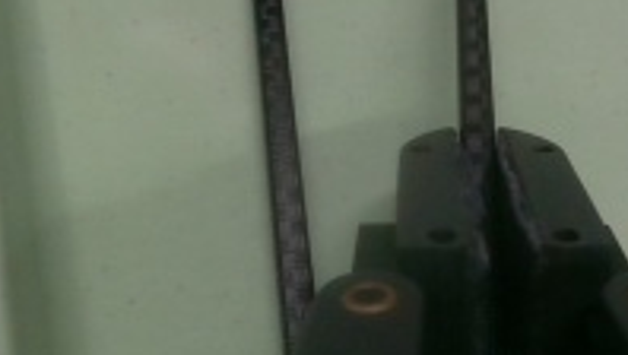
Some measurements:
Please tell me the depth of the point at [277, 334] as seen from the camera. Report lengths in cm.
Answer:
10.5
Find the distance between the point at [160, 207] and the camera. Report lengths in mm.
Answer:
109
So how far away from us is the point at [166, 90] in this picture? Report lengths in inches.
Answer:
4.5
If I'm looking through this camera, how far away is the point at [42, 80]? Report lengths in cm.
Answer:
11.2
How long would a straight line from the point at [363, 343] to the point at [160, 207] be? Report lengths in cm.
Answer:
5.4
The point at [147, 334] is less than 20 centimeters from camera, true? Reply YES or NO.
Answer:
YES
